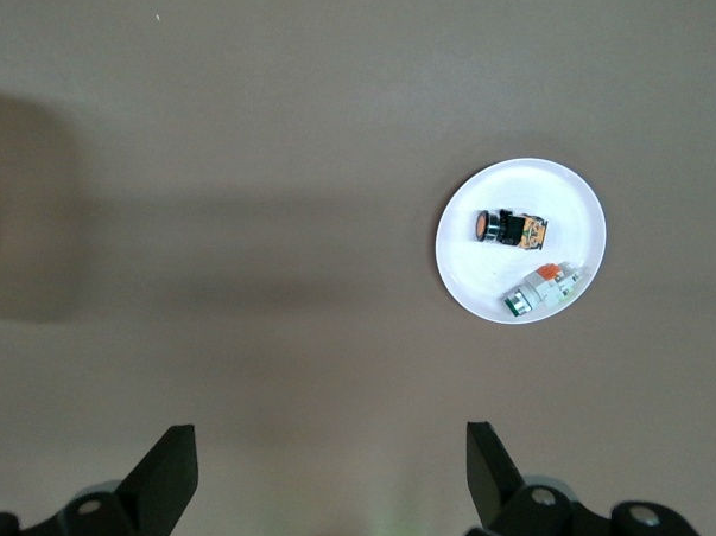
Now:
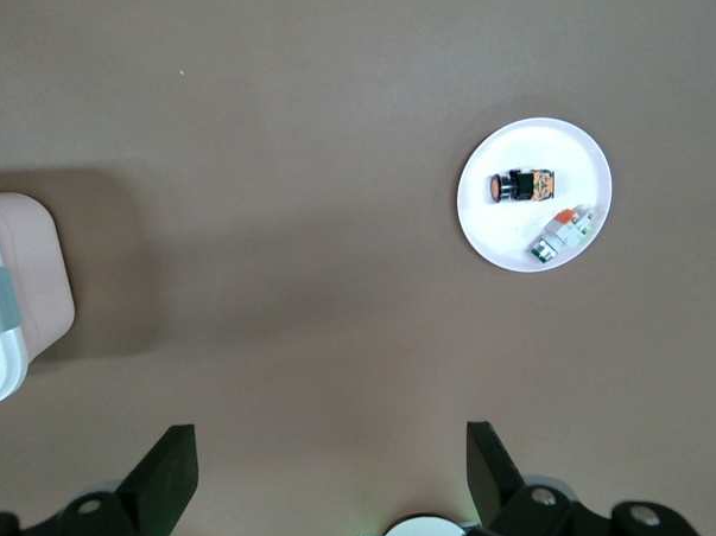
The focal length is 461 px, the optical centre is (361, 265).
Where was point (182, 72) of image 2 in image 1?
[158, 17]
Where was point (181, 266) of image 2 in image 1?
[115, 235]
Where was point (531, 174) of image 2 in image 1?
[523, 219]
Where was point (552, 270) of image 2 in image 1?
[523, 326]
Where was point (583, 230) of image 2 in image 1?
[565, 291]
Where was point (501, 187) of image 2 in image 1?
[488, 226]
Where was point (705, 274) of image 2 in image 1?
[678, 362]
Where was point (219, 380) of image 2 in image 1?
[135, 369]
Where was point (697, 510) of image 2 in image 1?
out of view
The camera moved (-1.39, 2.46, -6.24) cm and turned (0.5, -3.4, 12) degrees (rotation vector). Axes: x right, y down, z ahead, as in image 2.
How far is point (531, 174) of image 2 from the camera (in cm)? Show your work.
In image 1: (523, 219)
Lens distortion: small
Without the rotation = (523, 219) rotated by (-0.5, 3.4, -12) degrees = (541, 186)
Shift in y = 186 − 174 = 12 px
Pixels from centre = 186 − 265 = -79 px
Depth = (focal length × move down − pixels from centre × move ahead) / shift = (461 × 2.46 − (-79) × (-6.24)) / 12 = (1134.06 − 492.96) / 12 = 641.1 / 12 = 53.4 cm
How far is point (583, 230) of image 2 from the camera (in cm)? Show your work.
In image 1: (565, 291)
Lens distortion: small
Without the rotation = (565, 291) rotated by (-0.5, 3.4, -12) degrees = (600, 249)
Shift in y = 249 − 230 = 19 px
Pixels from centre = 249 − 265 = -16 px
Depth = (focal length × move down − pixels from centre × move ahead) / shift = (461 × 2.46 − (-16) × (-6.24)) / 19 = (1134.06 − 99.84) / 19 = 1034.22 / 19 = 54.4 cm
